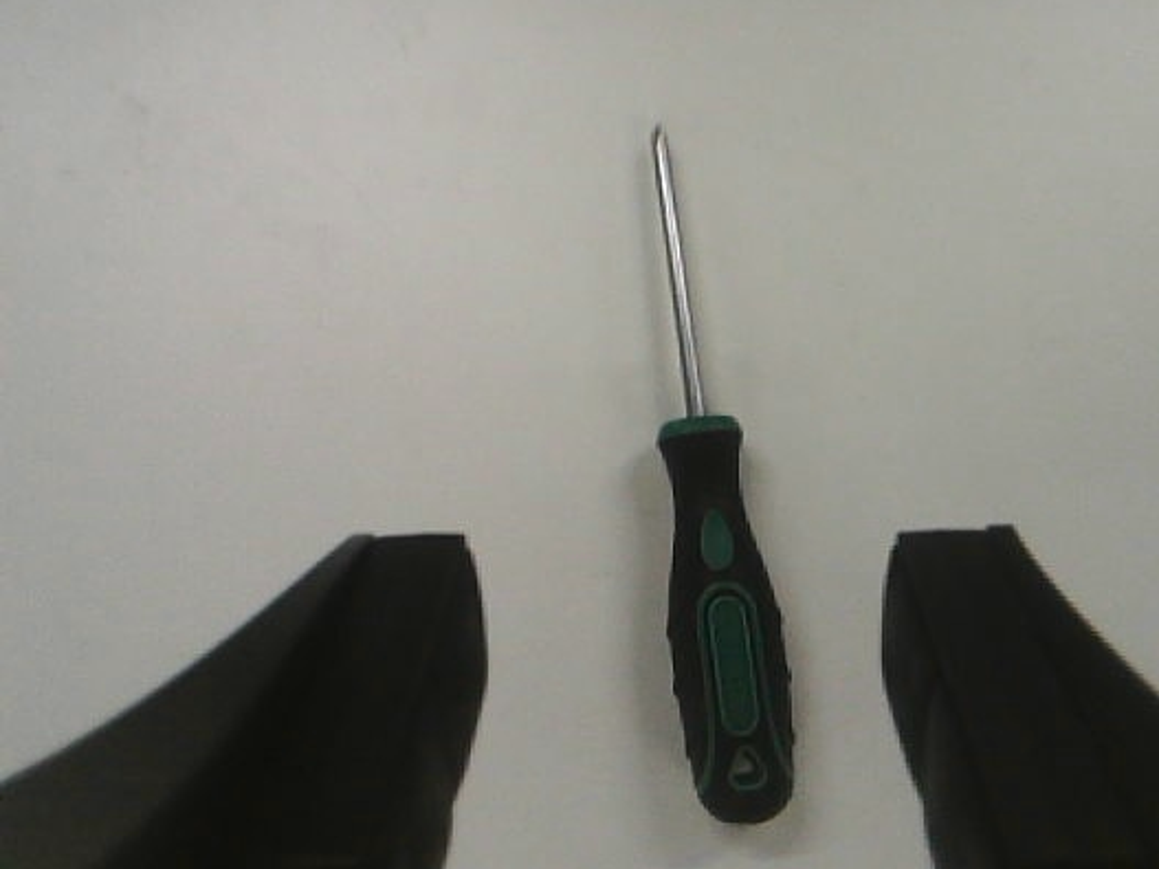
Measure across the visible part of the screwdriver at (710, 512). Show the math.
Physical span: about 20.8 cm
Edges: (665, 134), (748, 822)
Span in the image = sqrt((748 - 665)^2 + (822 - 134)^2) = 693 px
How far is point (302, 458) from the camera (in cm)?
33.2
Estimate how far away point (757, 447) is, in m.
0.337
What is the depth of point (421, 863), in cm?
8.7
